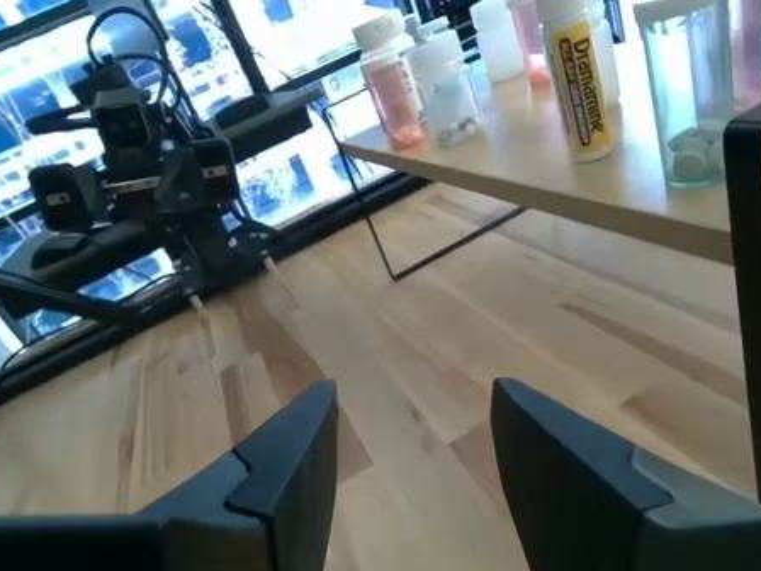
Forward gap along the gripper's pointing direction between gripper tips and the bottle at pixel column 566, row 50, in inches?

around 5.7 inches

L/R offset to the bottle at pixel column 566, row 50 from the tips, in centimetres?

6.7 centimetres right

